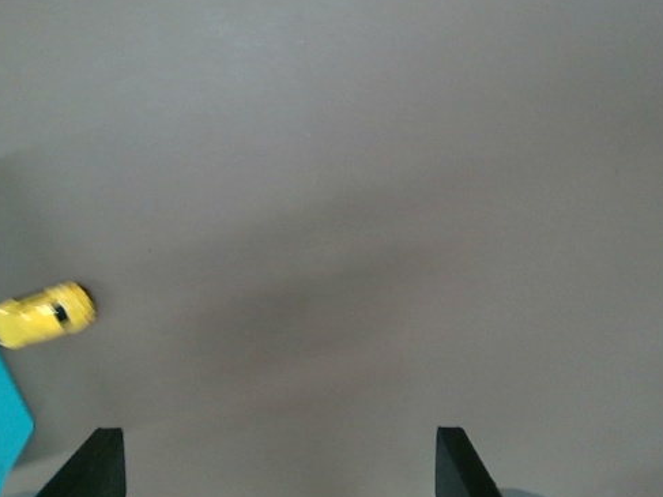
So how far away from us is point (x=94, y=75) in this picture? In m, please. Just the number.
0.501
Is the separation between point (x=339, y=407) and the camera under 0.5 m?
No.
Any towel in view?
No.
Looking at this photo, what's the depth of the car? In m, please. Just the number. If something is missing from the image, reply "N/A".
0.528
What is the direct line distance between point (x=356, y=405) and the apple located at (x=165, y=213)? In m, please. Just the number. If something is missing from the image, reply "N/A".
N/A
